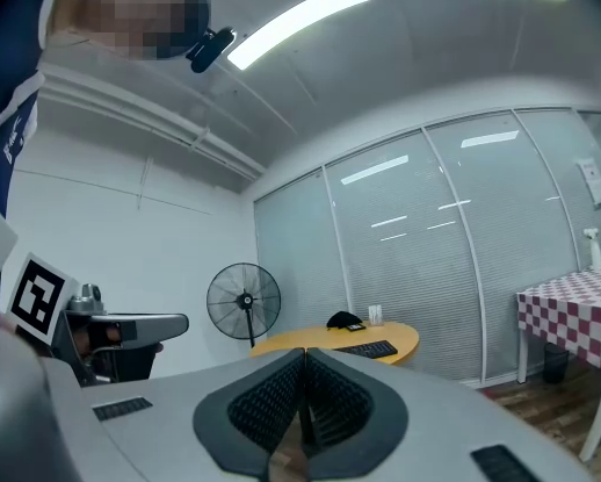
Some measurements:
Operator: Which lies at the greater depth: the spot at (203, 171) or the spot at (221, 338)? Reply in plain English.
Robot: Measured from the camera, the farther of the spot at (203, 171) and the spot at (221, 338) is the spot at (203, 171).
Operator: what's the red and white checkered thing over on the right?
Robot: a cloth covering a table
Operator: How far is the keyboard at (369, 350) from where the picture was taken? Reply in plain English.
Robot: From the lens, the keyboard at (369, 350) is about 0.62 meters away.
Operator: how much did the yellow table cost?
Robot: i can't tell the table's price from a photo.
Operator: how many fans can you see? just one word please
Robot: one
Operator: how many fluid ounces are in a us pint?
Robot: 16 us fluid ounces
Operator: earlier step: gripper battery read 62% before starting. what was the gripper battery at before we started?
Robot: the gripper battery was at 62% before starting.
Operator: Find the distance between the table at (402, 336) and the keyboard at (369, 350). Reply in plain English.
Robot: From the table at (402, 336) to the keyboard at (369, 350) it is 0.26 meters.
